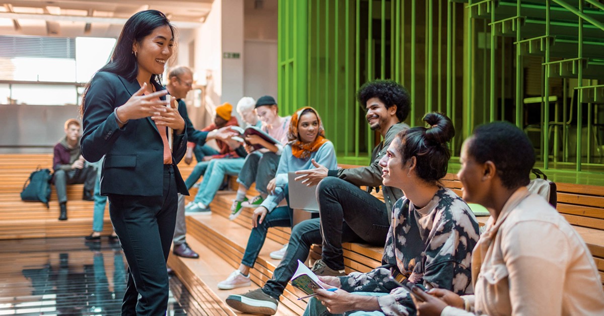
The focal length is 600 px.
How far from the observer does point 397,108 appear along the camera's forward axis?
10.9 ft

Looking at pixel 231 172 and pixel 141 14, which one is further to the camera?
pixel 231 172

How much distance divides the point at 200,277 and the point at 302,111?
1485 millimetres

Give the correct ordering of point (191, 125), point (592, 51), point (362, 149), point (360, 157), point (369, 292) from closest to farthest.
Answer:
1. point (369, 292)
2. point (191, 125)
3. point (592, 51)
4. point (360, 157)
5. point (362, 149)

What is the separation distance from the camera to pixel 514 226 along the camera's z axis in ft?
4.07

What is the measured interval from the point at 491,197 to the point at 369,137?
4276 millimetres

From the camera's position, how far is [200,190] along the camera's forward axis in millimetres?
6930

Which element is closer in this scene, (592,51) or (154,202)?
(154,202)

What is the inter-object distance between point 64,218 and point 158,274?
6008mm

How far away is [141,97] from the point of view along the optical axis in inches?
80.4

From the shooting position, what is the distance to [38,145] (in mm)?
10938

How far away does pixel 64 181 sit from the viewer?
7742 mm

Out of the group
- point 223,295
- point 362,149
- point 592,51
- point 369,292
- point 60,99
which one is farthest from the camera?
point 60,99

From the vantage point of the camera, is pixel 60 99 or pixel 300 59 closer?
pixel 300 59

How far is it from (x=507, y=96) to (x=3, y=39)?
403 inches

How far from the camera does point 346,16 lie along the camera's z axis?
5945 mm

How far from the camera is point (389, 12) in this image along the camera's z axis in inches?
338

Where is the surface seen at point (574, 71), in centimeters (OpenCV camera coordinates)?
(182, -58, 402)

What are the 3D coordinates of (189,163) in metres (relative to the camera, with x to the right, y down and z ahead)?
(-1.62, 0.08, 8.65)

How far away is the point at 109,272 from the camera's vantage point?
5441 millimetres

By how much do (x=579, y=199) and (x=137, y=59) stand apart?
2.15 metres

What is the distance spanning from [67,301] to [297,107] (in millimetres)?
3380

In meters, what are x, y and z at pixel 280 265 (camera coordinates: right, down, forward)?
(-0.12, 0.58, 3.27)
